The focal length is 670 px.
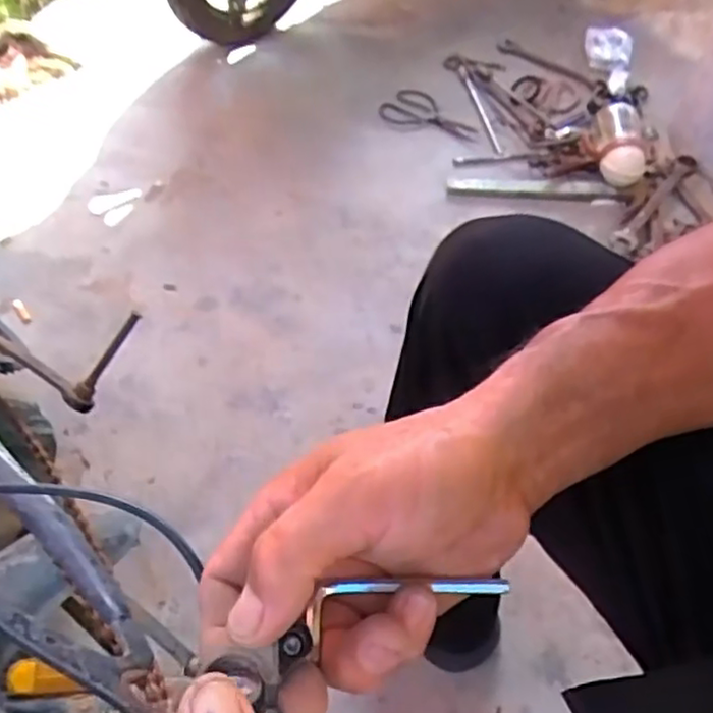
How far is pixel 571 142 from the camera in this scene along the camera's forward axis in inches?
48.14

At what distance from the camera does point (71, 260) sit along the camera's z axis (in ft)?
3.457

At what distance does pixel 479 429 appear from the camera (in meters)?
0.242

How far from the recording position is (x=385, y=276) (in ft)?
3.446

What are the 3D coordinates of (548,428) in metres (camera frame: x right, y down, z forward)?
(0.075, 0.028, 0.262)

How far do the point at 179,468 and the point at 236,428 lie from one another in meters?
0.089

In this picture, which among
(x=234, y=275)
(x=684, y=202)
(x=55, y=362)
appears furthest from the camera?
(x=684, y=202)

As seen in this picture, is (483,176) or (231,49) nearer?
(483,176)

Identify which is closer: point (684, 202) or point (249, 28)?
point (684, 202)

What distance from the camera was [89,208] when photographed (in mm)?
1131

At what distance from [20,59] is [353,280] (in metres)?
0.967

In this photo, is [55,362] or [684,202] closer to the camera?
[55,362]

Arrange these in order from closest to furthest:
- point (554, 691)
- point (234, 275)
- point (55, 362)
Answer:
point (554, 691), point (55, 362), point (234, 275)

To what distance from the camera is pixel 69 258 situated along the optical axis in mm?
1054

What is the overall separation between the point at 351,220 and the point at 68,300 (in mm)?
475

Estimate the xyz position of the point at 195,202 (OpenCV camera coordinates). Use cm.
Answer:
(-27.1, -25.9, 112.6)

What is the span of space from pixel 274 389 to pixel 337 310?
0.560 feet

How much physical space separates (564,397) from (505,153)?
1056mm

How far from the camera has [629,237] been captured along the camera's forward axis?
1.081 metres

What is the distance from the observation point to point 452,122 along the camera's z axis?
1.269m

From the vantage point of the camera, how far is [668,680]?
36.7cm

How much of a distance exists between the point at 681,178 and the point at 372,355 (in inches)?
26.51

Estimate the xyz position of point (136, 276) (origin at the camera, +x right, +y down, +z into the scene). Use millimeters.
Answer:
(-342, -125, 1047)
